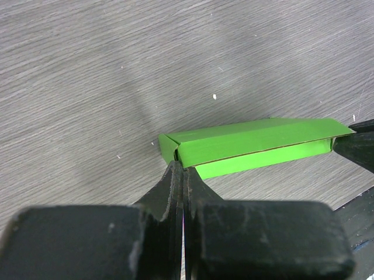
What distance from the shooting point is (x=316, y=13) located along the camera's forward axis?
0.864 feet

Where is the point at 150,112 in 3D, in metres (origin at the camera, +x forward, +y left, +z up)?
(0.225, 0.036, 0.028)

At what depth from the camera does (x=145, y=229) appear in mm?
37

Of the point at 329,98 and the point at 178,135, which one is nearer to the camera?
the point at 178,135

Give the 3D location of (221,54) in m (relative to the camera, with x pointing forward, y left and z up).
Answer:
(0.239, -0.036, 0.090)

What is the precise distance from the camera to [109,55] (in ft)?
0.70

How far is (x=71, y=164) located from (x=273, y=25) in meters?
0.26

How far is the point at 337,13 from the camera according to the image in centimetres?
27.0

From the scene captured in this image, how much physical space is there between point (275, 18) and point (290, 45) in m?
0.03

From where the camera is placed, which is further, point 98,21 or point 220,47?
point 220,47

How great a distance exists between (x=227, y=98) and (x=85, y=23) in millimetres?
152

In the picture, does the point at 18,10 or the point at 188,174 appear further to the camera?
the point at 18,10

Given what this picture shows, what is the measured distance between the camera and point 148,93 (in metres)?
0.22

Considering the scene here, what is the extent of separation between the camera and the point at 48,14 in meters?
0.20

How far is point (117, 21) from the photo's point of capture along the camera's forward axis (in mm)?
213

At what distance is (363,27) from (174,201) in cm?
33.7

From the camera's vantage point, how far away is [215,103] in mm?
240

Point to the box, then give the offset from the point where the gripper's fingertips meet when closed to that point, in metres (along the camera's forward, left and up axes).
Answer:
(251,142), offset (0.009, -0.047, 0.017)
